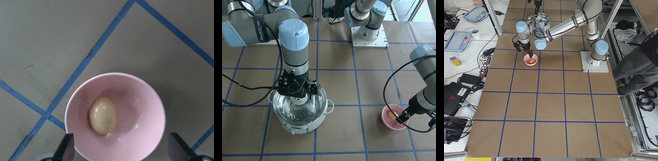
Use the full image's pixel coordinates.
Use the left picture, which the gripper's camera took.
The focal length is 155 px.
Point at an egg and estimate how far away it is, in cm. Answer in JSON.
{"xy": [102, 115], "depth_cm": 23.8}
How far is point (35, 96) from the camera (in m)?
0.267
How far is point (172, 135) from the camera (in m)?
0.138
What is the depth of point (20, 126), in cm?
27.6
